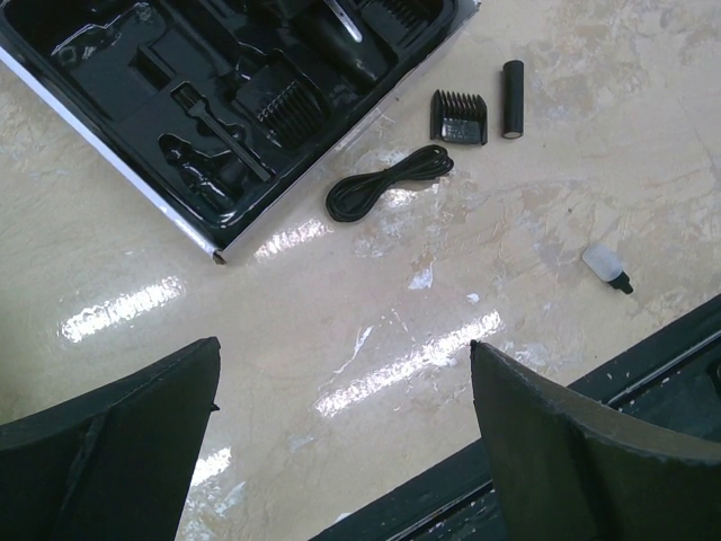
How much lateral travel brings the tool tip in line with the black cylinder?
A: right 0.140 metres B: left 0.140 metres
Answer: A
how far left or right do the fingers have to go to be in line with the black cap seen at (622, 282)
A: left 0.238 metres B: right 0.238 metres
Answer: B
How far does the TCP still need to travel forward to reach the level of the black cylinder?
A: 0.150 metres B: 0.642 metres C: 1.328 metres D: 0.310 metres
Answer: D
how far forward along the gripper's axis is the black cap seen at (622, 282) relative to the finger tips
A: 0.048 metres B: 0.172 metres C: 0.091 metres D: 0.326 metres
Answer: B
